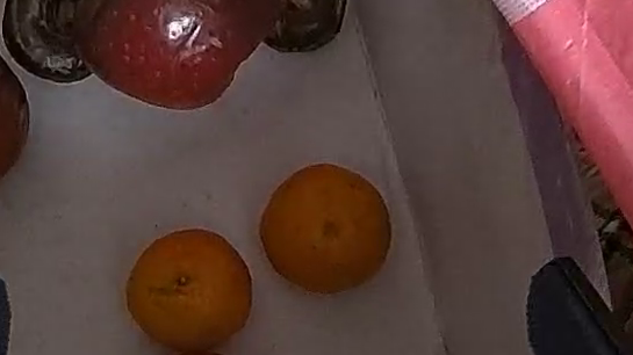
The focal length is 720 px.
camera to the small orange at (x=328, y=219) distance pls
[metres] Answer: Roughly 0.226 metres.
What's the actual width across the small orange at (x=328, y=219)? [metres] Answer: I'd estimate 0.043 metres.
